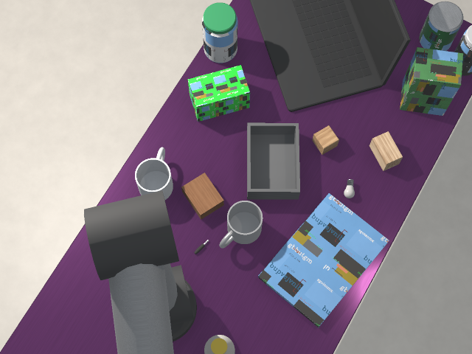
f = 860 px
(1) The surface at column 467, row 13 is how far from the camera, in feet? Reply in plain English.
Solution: Its depth is about 10.0 ft.
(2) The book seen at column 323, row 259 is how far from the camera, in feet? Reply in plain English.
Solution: Its depth is about 5.8 ft.
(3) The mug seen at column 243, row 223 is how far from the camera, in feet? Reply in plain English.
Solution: Its depth is about 5.9 ft.
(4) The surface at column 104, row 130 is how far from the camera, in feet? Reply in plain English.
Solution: Its depth is about 9.5 ft.
